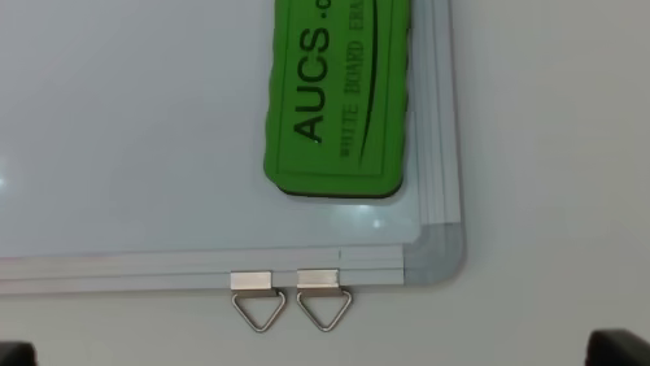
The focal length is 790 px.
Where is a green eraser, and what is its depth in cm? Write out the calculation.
Pixel: (339, 72)
Endpoints: (273, 65), (406, 73)
Size in the image = √((406 - 273)² + (73 - 65)²) = 133 px
Real size ≈ 5.6 cm
Distance = focal length · real size / size in the image = 790 · 5.6 / 133 = 33.3 cm
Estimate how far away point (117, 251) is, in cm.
36.6
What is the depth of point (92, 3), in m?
0.387
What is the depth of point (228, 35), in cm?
37.0
